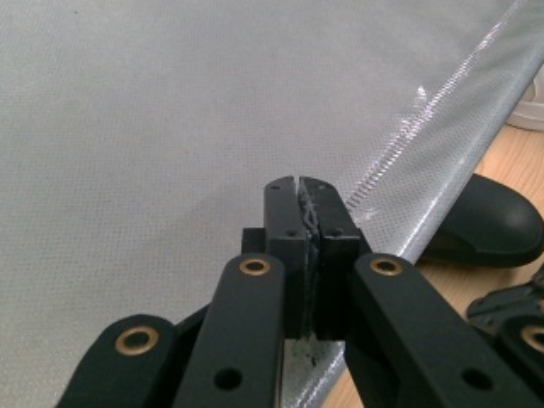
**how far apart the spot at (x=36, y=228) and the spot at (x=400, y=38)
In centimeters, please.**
17 cm

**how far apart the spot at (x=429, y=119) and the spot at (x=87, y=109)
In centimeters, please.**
13 cm

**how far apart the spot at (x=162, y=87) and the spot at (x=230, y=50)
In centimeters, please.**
4 cm

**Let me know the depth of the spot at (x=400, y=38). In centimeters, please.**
17 cm

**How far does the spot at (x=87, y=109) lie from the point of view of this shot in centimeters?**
14 cm

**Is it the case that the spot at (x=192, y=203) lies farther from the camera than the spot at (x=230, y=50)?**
No

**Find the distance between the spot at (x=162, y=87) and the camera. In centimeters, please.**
15 cm

